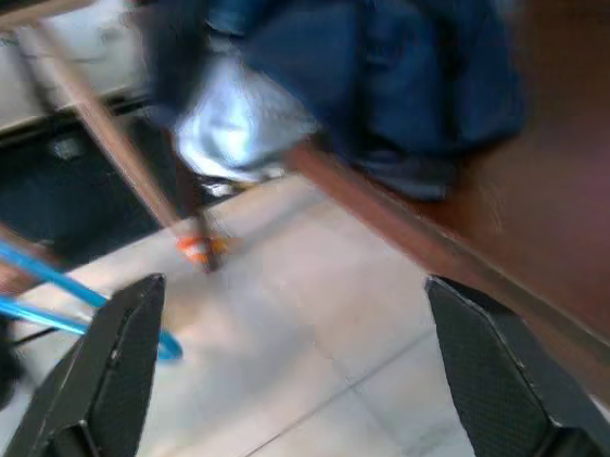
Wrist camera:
Can I get the width of the grey garment at pixel x=242, y=121 (cm)? A rough figure will do. Just the number.
9

